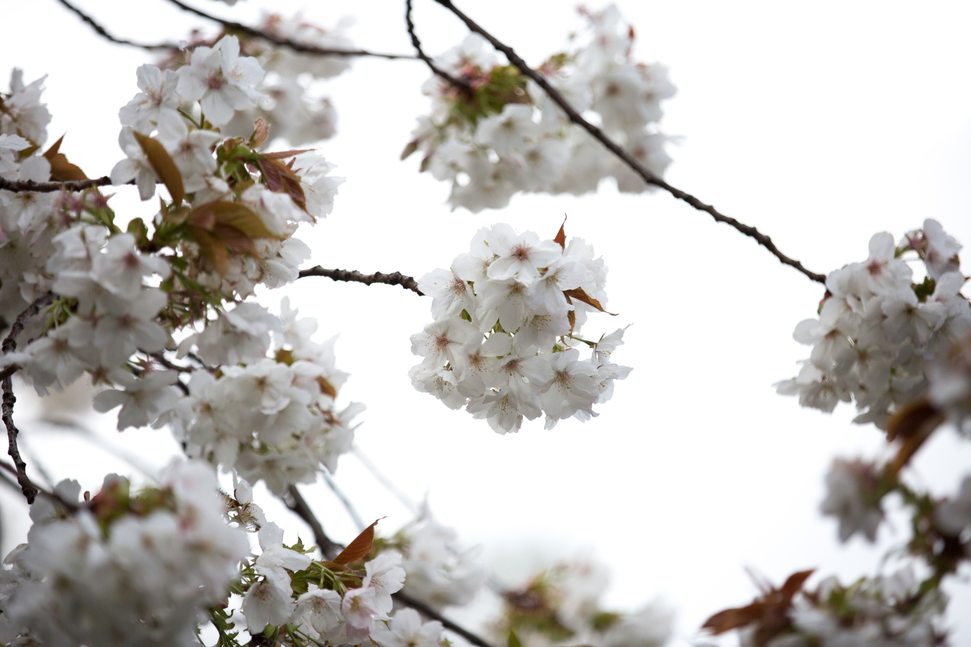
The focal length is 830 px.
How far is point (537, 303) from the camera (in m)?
0.49
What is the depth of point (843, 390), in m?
0.59
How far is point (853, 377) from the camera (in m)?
0.57
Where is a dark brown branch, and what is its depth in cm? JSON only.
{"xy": [364, 277], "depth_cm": 54.4}
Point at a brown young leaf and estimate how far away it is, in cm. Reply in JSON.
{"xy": [230, 218], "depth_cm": 44.1}
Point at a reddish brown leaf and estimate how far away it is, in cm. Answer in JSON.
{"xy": [162, 166], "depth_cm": 44.3}
